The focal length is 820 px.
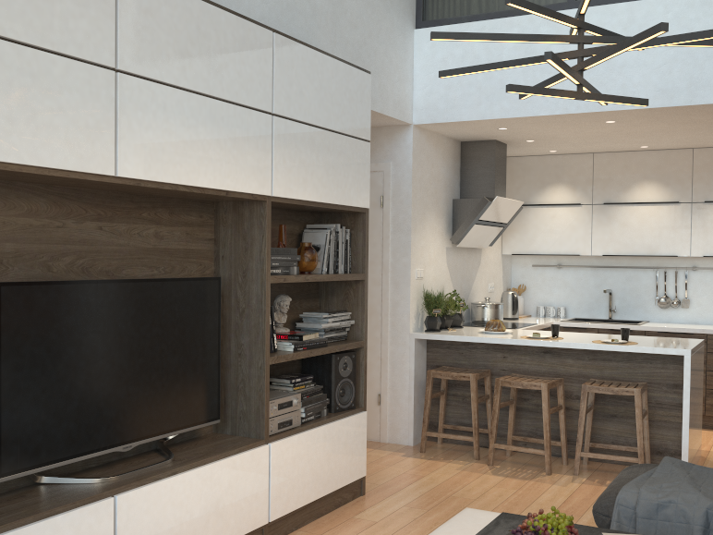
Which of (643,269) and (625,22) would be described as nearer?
(625,22)

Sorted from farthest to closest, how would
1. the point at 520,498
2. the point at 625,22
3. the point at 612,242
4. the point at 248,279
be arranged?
the point at 612,242 → the point at 625,22 → the point at 520,498 → the point at 248,279

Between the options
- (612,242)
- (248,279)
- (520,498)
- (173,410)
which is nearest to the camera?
(173,410)

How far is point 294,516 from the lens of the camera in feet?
13.7

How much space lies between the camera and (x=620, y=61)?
5376 millimetres

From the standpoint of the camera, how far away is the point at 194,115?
11.2 feet

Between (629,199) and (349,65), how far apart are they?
3.76 m

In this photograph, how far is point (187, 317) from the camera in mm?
3693

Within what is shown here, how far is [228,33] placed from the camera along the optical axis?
361 centimetres

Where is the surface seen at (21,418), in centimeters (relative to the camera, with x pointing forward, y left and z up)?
(293, 119, -54)

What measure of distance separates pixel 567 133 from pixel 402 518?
343cm

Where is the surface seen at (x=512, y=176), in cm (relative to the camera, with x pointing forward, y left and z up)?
(788, -150, 87)

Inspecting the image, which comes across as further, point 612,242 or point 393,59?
point 612,242

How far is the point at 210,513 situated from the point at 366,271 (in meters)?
1.78

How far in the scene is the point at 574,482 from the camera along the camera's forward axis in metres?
5.13

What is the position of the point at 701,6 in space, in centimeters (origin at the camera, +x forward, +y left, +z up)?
(513, -217, 164)

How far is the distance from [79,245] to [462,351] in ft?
11.4

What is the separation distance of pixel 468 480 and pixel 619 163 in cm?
360

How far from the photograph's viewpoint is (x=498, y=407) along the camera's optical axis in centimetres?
552

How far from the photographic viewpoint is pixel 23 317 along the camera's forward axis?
2928 millimetres

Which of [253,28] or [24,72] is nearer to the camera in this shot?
[24,72]

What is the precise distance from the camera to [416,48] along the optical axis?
6.08m

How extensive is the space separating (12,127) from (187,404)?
1.53 meters
